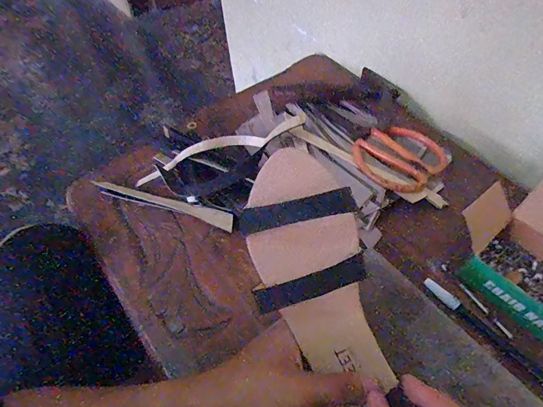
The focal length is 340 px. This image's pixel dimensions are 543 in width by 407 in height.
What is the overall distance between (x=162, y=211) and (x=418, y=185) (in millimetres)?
291

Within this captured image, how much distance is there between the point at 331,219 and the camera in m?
0.312

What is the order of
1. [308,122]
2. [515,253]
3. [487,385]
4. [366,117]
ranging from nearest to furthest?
1. [487,385]
2. [515,253]
3. [308,122]
4. [366,117]

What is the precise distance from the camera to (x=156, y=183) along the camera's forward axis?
42.0 centimetres

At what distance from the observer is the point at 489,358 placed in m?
0.304

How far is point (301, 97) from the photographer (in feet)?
1.615

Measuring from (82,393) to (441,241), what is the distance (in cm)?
38.8

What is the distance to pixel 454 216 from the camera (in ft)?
1.238

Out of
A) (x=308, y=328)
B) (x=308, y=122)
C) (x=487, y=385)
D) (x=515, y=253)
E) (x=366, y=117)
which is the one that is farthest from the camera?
(x=366, y=117)

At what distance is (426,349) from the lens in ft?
1.007

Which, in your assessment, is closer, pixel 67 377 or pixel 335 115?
pixel 67 377

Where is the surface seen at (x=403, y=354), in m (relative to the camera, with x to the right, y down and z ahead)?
(0.116, 0.133, 0.303)

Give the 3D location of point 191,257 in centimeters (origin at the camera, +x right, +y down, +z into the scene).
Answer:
(-9.0, 6.0, 38.3)

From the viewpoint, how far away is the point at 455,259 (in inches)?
14.16

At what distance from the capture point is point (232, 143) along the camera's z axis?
1.419 feet

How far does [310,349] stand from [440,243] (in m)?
0.204

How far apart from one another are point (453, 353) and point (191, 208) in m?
0.299

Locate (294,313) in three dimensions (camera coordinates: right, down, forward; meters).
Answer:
(0.017, 0.081, 0.251)

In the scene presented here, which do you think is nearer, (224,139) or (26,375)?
(26,375)

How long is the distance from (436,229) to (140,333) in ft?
1.091

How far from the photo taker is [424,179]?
39.2 centimetres

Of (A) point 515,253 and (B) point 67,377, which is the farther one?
(A) point 515,253

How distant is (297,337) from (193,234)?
0.186 meters
